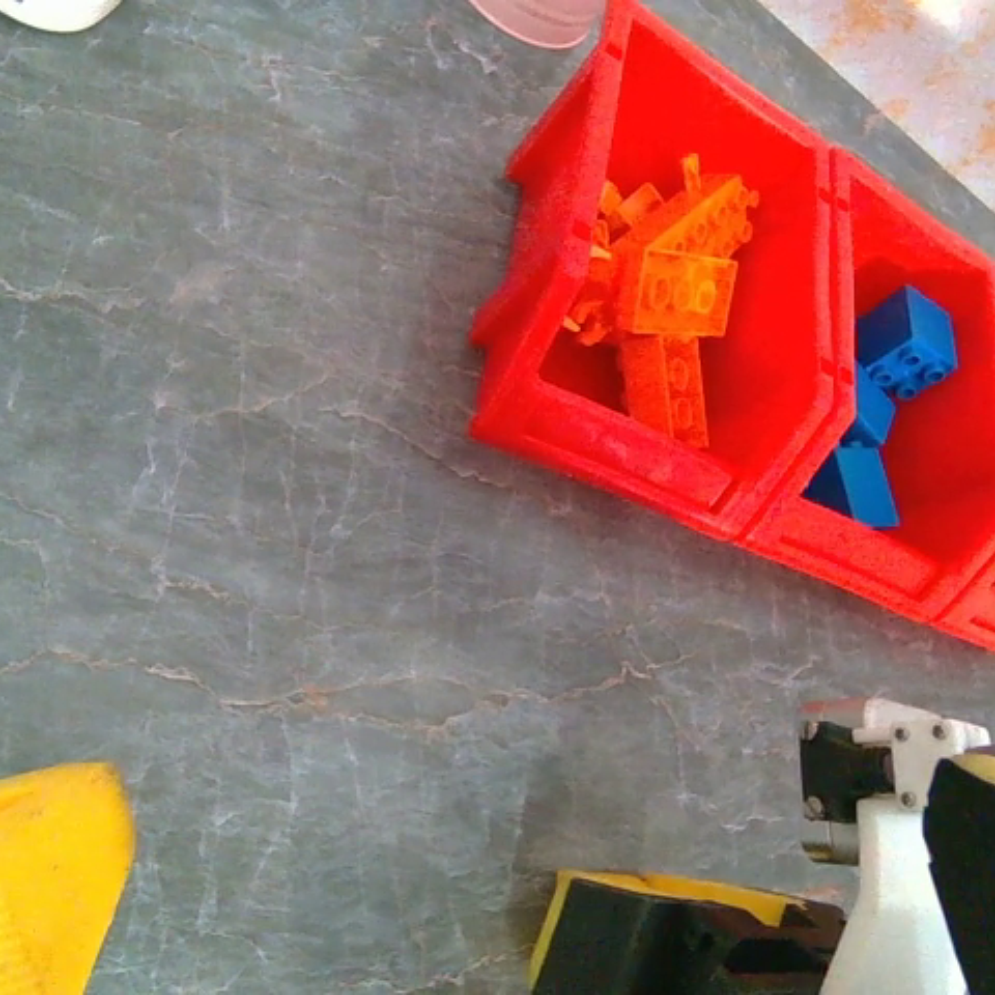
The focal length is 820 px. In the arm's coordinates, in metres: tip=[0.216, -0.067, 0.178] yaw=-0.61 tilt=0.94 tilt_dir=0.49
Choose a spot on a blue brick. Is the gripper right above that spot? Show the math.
Blue brick: at (906, 336)
Spot straight below the gripper: (215, 800)
Error right in the image ≈ 0.279 m
Error up in the image ≈ 0.203 m
Image right, in the arm's axes = (cos(yaw), sin(yaw)) = (cos(-0.61), sin(-0.61)) = (0.820, -0.573)
Image up, in the arm's axes = (-sin(yaw), cos(yaw)) = (0.573, 0.820)
Move = error right · image right + error up · image up = 0.279 · (0.820, -0.573) + 0.203 · (0.573, 0.820) = (0.345, 0.007) m
Goal = tip + move = (0.216, -0.067) + (0.345, 0.007) = (0.561, -0.060) m
Length of the move = √(0.345² + 0.007²) = 0.345 m
Lined up (within 0.02 m)? 0.345 ≥ 0.02, so no
